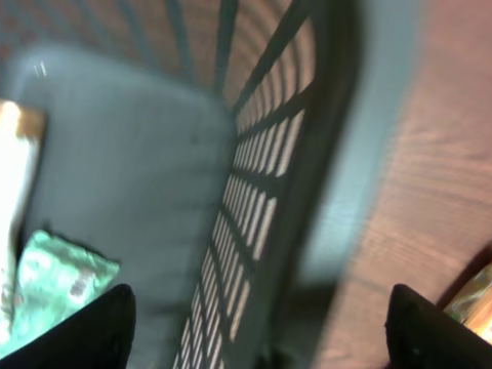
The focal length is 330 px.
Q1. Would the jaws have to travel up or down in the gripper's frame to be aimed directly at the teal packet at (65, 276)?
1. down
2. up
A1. 1

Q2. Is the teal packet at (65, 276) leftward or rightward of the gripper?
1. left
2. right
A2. 1

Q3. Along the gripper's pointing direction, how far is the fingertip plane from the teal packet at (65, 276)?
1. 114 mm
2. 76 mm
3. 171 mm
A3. 3

